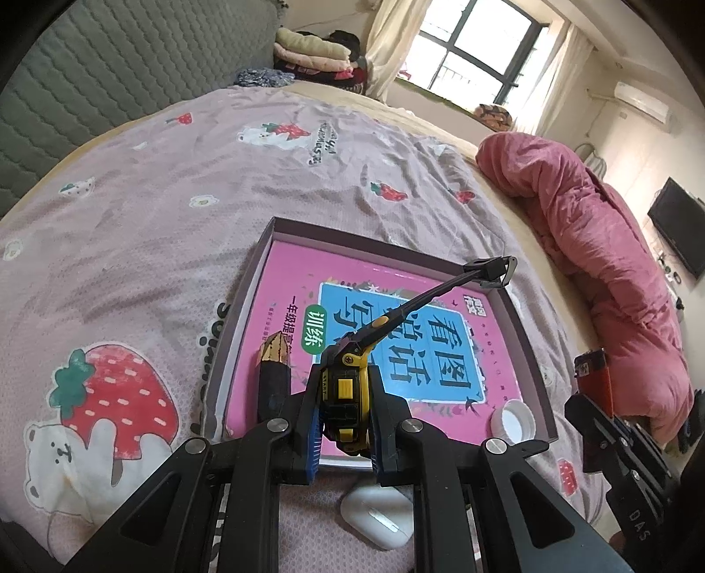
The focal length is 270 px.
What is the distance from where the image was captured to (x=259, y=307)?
227mm

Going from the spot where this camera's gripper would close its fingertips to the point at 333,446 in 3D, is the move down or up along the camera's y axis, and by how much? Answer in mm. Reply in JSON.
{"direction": "down", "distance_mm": 65}

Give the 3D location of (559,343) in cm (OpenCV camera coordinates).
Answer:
(34.7, 6.7, 34.4)

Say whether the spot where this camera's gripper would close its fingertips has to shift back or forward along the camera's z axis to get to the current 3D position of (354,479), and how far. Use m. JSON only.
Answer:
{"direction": "forward", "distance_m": 0.033}

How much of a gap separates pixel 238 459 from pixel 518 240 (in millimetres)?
746

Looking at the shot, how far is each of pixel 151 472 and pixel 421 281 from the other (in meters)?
0.325

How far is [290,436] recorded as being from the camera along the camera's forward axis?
0.252 feet

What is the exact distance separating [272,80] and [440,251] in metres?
1.211

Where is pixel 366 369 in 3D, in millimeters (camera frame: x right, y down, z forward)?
(7, 24, 97)

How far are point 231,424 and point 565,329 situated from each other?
563 millimetres

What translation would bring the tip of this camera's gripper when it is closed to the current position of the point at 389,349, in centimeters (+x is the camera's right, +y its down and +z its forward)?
(3.7, 0.8, 10.9)

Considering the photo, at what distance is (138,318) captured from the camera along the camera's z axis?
0.584 ft

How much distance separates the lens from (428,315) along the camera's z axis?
28.4cm

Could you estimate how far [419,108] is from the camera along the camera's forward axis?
2.222 meters

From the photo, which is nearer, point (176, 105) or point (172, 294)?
point (172, 294)

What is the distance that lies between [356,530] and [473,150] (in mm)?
1687

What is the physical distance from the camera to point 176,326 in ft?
0.622

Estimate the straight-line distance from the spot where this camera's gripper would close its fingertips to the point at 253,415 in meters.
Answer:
0.087

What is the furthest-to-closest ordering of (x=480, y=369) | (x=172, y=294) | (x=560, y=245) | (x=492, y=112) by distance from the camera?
(x=492, y=112)
(x=560, y=245)
(x=480, y=369)
(x=172, y=294)

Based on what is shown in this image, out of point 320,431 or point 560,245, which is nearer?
point 320,431

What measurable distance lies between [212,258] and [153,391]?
0.141 metres

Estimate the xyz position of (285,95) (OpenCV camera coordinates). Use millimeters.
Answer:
(-213, -710, 718)

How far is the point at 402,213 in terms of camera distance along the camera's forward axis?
1.384ft

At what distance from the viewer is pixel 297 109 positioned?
0.617m

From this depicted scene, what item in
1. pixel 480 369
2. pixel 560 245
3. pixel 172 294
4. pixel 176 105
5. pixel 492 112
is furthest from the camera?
pixel 492 112

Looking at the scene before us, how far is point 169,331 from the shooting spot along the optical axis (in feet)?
0.607
